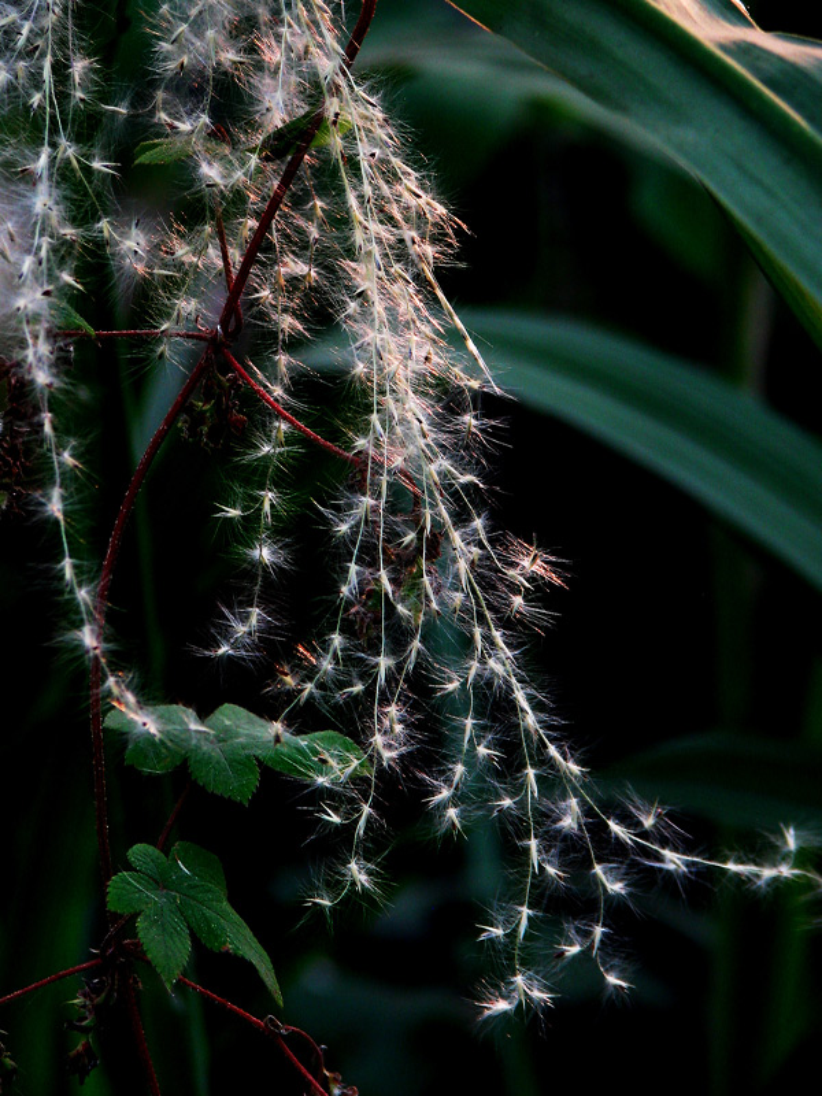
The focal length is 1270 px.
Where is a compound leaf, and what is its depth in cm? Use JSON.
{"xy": [184, 910], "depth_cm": 26.5}
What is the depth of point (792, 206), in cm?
26.3
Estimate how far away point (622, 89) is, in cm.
27.5
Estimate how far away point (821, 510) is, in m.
0.35
